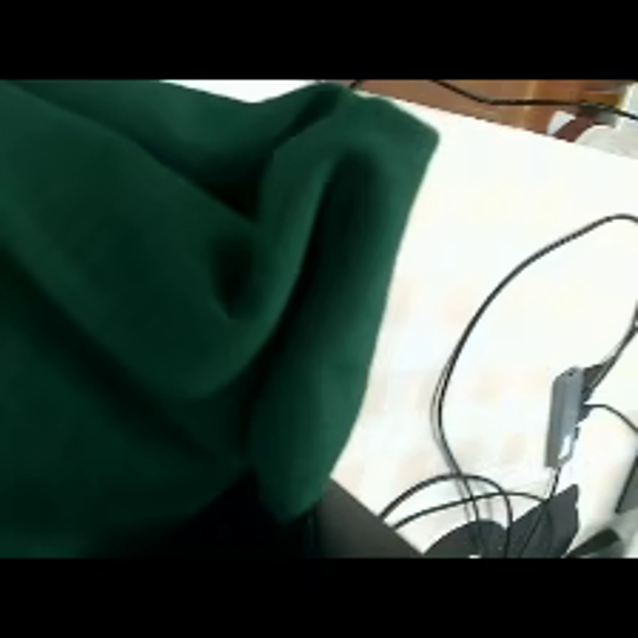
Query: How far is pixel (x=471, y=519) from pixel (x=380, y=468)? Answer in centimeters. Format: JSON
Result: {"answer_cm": 17.7}
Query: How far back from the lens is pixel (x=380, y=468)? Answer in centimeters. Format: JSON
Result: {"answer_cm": 53.5}
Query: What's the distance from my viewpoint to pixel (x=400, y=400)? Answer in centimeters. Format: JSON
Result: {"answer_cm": 52.4}
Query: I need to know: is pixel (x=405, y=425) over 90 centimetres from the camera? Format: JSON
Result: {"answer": false}
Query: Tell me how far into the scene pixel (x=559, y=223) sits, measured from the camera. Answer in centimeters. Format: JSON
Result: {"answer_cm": 57.9}
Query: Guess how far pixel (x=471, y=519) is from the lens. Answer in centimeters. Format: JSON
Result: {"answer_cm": 65.4}
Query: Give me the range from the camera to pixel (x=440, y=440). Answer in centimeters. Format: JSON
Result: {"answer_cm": 57.6}
